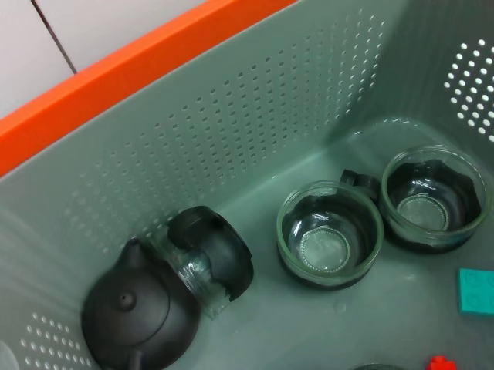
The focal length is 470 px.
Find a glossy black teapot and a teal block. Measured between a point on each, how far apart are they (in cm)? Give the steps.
Glossy black teapot: pixel (140, 312), depth ≈ 31.0 cm
Teal block: pixel (476, 290), depth ≈ 33.8 cm
Gap in the image plane ≈ 23.4 cm
Depth gap = 33.8 - 31.0 = 2.8 cm
Total distance = √(gap in the image plane² + depth gap²) = √(23.4² + 2.8²) = 23.6 cm
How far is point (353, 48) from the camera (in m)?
0.330
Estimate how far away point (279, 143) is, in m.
0.374
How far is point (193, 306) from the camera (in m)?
0.322
